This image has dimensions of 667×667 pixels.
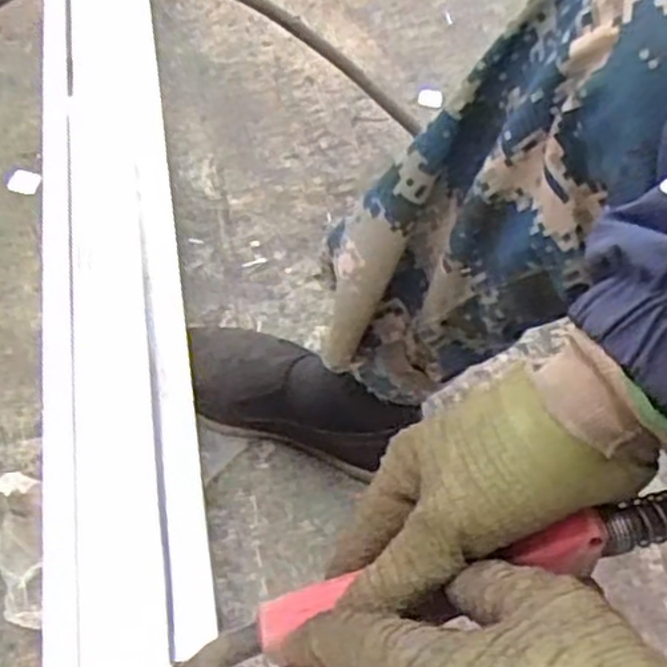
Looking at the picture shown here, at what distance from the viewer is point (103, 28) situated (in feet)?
2.798

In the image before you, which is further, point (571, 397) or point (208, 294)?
point (208, 294)

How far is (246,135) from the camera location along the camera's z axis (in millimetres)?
968

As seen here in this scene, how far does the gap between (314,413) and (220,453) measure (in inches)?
3.70

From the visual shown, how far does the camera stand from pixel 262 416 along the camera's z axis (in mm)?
715

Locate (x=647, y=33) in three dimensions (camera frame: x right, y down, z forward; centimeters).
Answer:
(13.3, -12.7, 37.3)

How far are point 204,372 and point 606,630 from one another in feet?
1.688

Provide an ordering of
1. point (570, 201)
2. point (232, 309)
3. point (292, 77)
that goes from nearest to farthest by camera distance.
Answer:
1. point (570, 201)
2. point (232, 309)
3. point (292, 77)

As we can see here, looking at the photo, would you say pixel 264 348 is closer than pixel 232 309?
Yes

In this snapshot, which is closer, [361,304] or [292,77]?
[361,304]

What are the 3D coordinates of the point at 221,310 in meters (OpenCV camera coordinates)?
(-0.110, -0.022, 0.824)

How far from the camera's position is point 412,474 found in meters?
0.359

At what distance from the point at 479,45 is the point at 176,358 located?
64.5 cm

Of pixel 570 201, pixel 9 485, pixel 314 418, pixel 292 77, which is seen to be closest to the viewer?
pixel 570 201

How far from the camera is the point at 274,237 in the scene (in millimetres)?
885

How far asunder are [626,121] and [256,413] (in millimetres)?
415

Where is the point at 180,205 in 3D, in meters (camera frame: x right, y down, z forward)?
(-0.162, -0.135, 0.889)

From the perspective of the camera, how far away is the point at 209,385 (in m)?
0.720

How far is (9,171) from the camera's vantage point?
88.1 cm

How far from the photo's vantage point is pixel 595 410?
1.062ft

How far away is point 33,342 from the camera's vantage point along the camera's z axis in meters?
0.771

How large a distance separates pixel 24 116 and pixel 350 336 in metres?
0.580

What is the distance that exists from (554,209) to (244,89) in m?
0.654
